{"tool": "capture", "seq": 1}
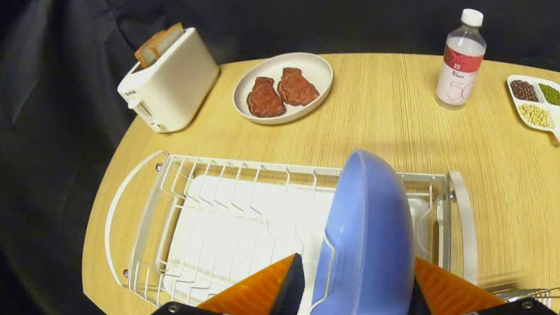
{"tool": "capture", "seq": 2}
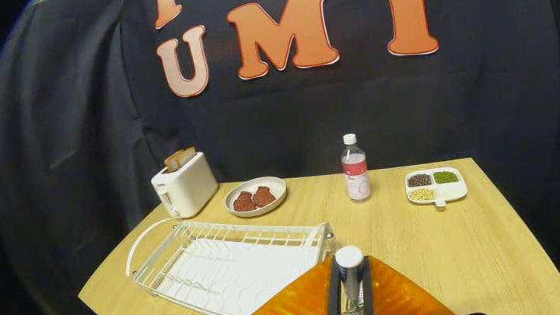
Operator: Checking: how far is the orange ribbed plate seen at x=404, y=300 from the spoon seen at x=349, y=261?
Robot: ~3.5 cm.
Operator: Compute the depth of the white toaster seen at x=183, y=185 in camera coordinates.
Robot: ~72.7 cm.
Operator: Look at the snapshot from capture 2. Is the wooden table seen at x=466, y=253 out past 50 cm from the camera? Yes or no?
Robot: No.
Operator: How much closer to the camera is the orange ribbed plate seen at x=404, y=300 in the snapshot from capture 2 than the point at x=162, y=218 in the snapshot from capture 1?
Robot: 31.9 cm.
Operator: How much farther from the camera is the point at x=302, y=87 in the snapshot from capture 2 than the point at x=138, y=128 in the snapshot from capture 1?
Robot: 18.0 cm.
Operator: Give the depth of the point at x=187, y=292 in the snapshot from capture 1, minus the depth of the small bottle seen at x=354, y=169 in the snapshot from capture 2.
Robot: -24.4 cm.
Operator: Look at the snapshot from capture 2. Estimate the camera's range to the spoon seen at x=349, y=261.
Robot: ~11.0 cm.
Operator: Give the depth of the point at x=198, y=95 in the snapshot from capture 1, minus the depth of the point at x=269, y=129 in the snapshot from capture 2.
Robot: -36.6 cm.
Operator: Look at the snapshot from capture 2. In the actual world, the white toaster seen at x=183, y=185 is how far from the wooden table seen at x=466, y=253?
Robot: ~73.0 cm.
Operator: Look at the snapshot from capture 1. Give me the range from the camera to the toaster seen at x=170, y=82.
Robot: ~43.5 cm.
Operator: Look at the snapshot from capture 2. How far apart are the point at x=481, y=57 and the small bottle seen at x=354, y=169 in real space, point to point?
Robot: ~54.6 cm.
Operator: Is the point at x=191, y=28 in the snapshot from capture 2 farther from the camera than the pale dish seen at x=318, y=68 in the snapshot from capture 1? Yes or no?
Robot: Yes.
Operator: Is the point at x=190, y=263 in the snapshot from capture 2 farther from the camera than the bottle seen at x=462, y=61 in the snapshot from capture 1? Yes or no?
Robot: Yes.
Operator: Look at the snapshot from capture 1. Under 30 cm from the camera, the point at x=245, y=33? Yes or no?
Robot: No.
